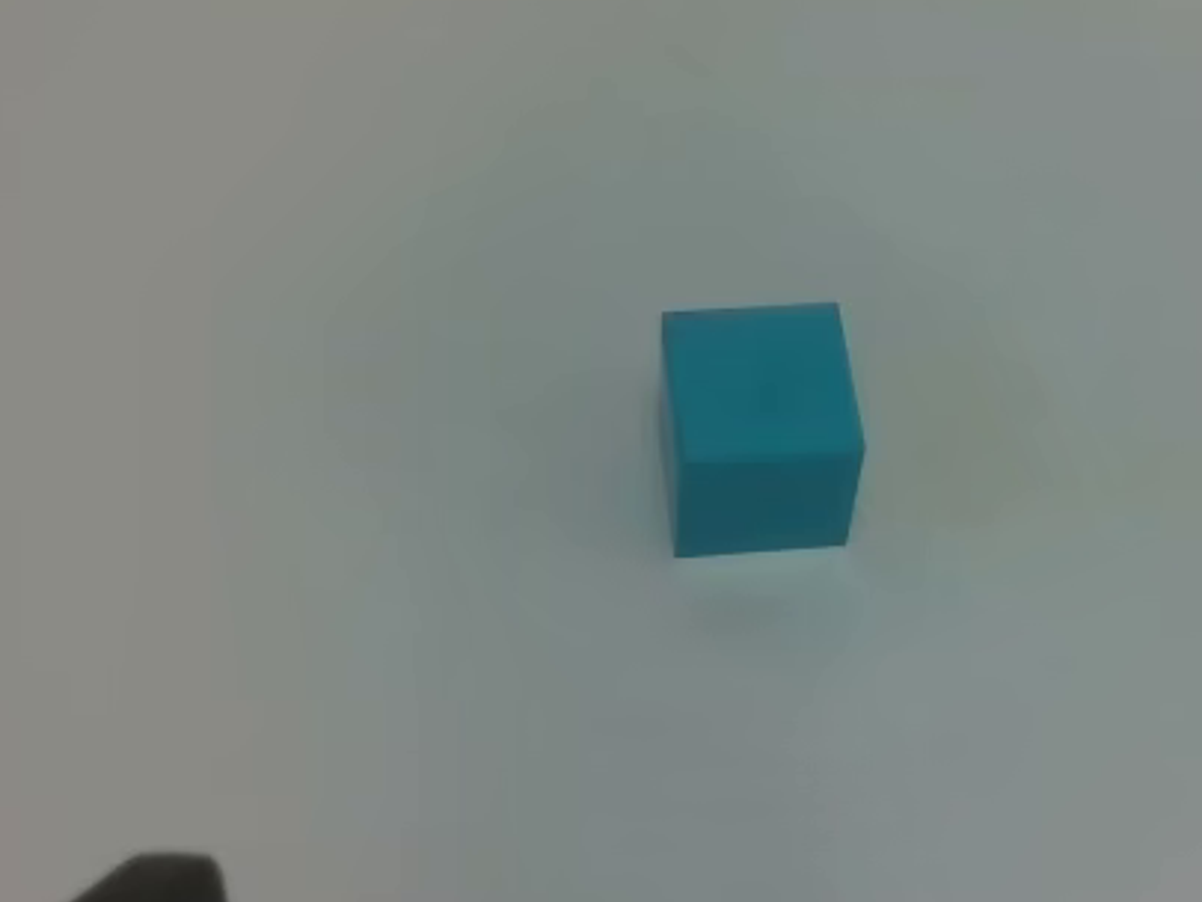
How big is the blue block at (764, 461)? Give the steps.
Physical span ≈ 5.3 cm
Endpoints: (754, 310), (771, 549)
Apparent span = √((771 - 754)² + (549 - 310)²) = 240 px
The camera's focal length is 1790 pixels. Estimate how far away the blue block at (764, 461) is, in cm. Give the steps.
Depth = focal length × physical span / apparent span = 1790 × 5.3 / 240 = 39.5 cm
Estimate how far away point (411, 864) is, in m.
0.356
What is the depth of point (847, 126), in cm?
47.6
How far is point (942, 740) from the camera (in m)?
0.380
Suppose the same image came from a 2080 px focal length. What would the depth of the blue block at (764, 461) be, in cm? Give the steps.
Depth = focal length × physical span / apparent span = 2080 × 5.3 / 240 = 45.9 cm
